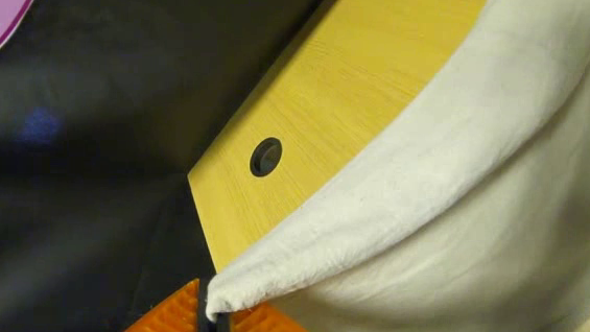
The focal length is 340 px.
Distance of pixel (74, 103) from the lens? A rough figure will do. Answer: around 14 inches
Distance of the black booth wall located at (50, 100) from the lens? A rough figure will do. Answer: around 13 inches
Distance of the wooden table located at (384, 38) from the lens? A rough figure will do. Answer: around 14 inches
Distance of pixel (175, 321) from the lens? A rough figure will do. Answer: around 4 inches
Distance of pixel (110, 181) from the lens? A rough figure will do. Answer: around 18 inches
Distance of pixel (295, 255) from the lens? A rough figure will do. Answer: around 5 inches
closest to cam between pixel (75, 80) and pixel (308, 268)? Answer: pixel (308, 268)
